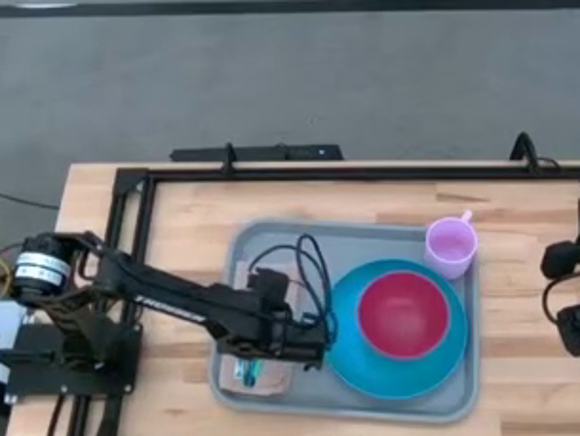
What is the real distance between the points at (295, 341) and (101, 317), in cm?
30.9
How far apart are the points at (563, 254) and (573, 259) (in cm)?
1.6
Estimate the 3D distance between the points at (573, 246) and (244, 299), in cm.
43.3
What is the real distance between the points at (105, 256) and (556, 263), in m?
0.554
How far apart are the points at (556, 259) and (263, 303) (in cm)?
38.6
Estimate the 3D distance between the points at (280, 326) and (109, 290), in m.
0.239
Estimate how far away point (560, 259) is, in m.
0.791
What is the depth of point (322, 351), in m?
0.841
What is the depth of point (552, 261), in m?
0.794
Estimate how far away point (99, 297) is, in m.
0.688
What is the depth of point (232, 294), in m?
0.771
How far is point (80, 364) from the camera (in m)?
0.906
